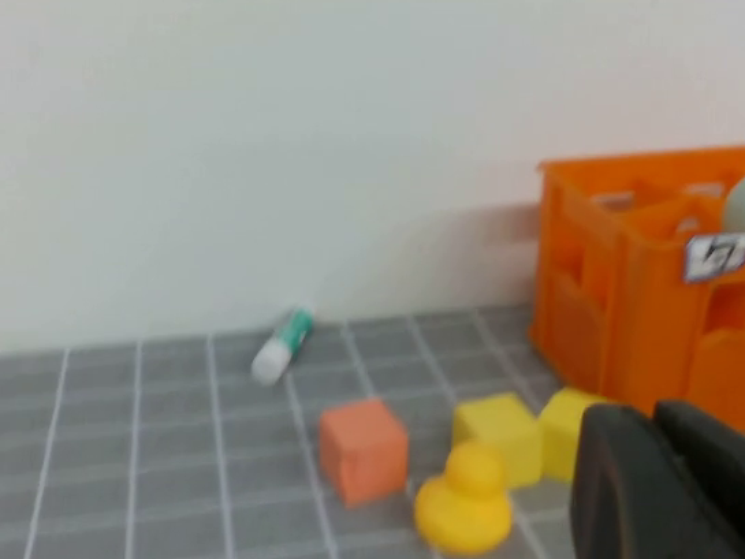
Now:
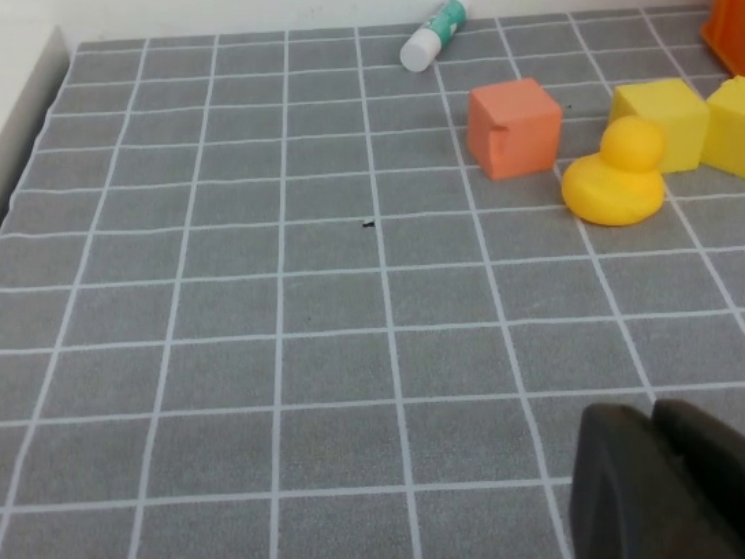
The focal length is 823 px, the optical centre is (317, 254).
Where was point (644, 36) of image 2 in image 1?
[478, 340]
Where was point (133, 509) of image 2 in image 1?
out of view
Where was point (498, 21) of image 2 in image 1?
[345, 324]
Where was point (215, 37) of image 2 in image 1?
[65, 351]
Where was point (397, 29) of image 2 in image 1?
[248, 337]
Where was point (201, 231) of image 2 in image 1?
out of view
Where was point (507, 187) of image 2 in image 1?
[362, 515]
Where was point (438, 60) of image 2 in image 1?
[289, 370]
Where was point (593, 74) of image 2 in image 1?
[436, 379]
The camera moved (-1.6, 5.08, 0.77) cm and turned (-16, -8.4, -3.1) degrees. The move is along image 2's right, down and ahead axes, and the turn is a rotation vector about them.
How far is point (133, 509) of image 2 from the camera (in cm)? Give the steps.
In image 1: out of view, so can't triangulate
Depth ≈ 30.7 cm
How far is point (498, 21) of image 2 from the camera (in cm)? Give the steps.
In image 1: (345, 324)
Lens distortion: small
With the camera's turn undone = (345, 324) rotated by (16, 8.4, 3.1) degrees = (472, 96)
Shift in y = 96 - 21 = 75 px
Pixels from centre = 96 - 254 = -158 px
Depth = (focal length · move down - pixels from centre · move ahead) / shift = (823 · 5.08 - (-158) · 0.77) / 75 = (4180.84 - (-121.66)) / 75 = 4302.5 / 75 = 57.4 cm
